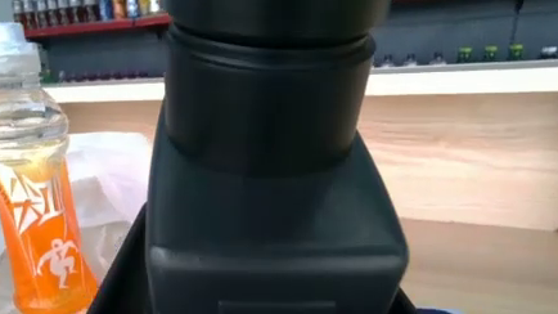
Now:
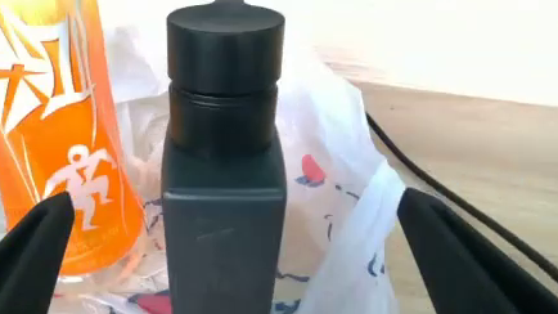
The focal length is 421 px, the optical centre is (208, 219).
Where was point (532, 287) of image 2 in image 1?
on the gripper
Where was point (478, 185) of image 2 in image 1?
hidden
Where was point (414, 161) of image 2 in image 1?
hidden
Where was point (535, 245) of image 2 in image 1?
hidden
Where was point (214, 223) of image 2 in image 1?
moved
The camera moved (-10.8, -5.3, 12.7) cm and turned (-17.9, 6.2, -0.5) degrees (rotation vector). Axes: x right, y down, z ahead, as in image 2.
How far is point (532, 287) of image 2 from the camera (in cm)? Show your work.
Same point in image 1: it moves with the camera, so can't triangulate
Estimated depth ≈ 8.5 cm
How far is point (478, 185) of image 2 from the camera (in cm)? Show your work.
Same point in image 1: hidden, so can't triangulate
Estimated depth ≈ 30.4 cm
